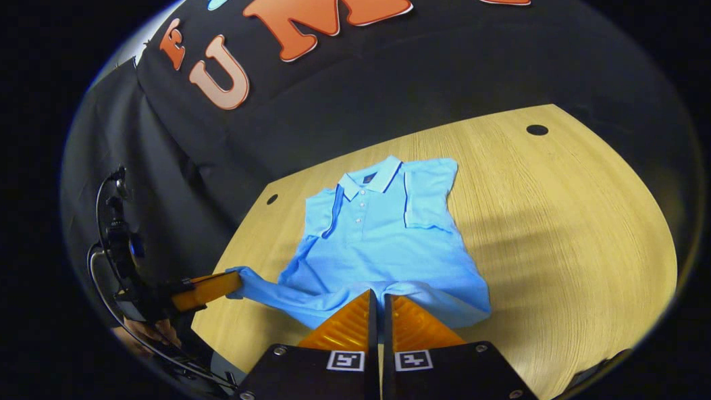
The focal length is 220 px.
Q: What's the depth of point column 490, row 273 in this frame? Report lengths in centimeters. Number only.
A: 20.8
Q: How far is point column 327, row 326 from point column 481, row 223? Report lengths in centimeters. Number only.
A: 26.2
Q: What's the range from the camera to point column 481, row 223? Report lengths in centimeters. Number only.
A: 26.7
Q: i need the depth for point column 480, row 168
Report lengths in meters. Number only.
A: 0.347
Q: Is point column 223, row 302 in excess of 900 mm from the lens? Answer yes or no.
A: No
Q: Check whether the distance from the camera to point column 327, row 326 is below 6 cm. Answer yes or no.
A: No
